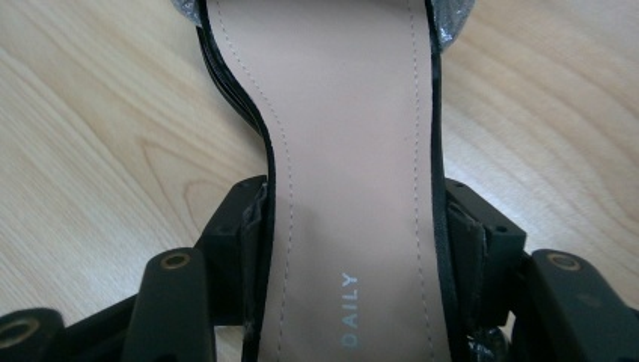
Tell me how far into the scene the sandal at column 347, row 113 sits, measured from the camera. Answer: 0.088 m
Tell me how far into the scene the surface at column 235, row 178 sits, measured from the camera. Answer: 0.137 m
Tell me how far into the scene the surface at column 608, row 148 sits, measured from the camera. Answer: 0.126 m
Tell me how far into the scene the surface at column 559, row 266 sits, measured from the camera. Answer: 0.063 m
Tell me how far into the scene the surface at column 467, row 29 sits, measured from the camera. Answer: 0.139 m
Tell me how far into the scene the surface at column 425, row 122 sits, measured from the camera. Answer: 0.086 m
